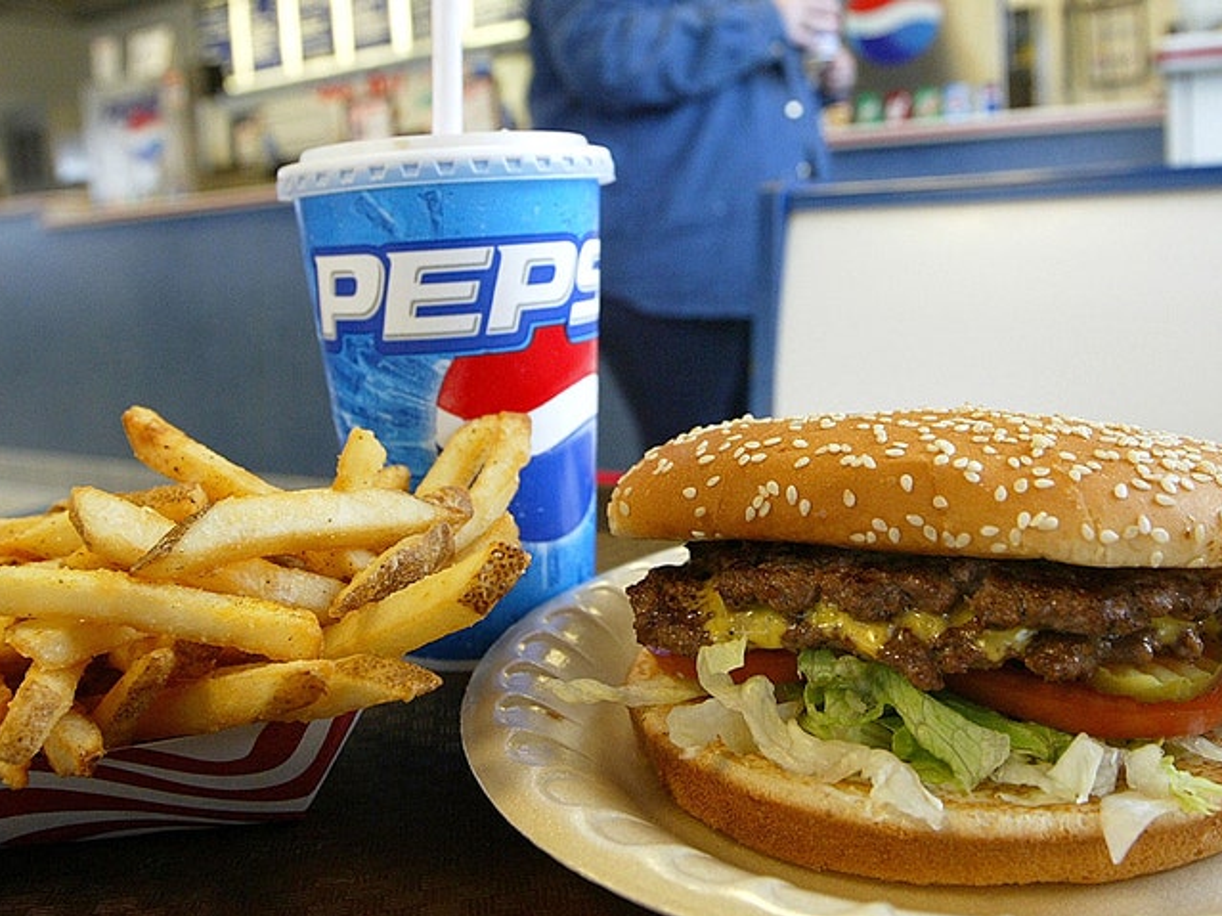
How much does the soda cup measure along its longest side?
At its longest, the soda cup measures roughly 0.114 metres.
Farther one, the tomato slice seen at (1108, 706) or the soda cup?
Comparing how far the tomato slice seen at (1108, 706) and the soda cup are from the camera, the farther is the soda cup.
